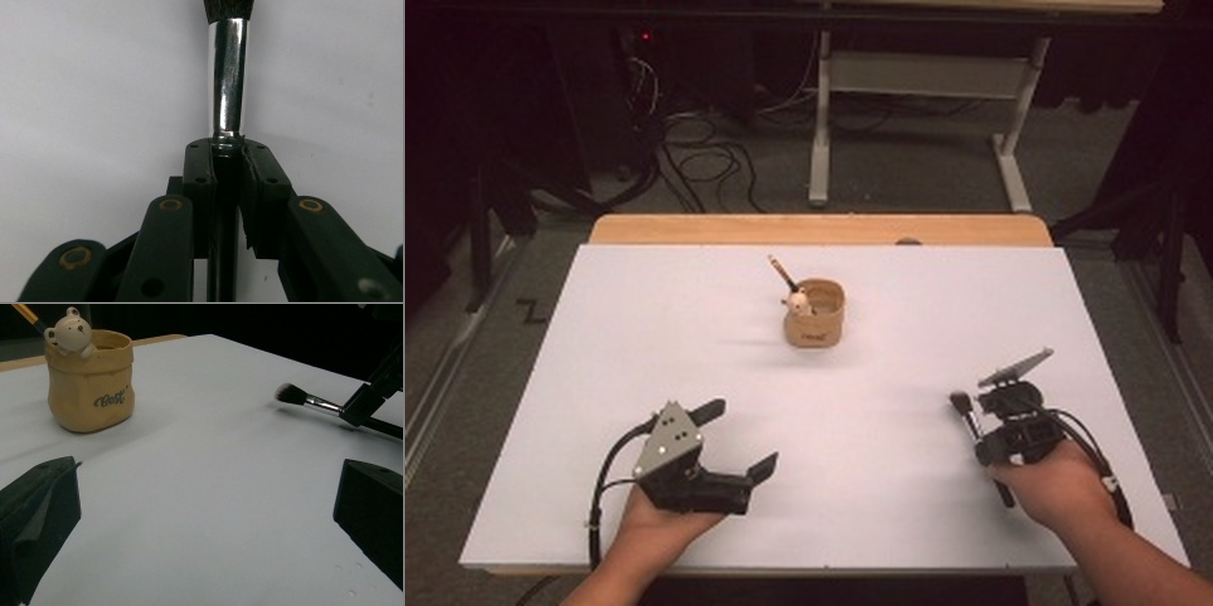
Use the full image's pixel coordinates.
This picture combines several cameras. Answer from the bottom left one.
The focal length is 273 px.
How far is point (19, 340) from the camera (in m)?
1.46
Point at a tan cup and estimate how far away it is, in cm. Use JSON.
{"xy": [88, 379], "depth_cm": 23.2}
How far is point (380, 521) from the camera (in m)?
0.07
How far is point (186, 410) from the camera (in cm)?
32.3
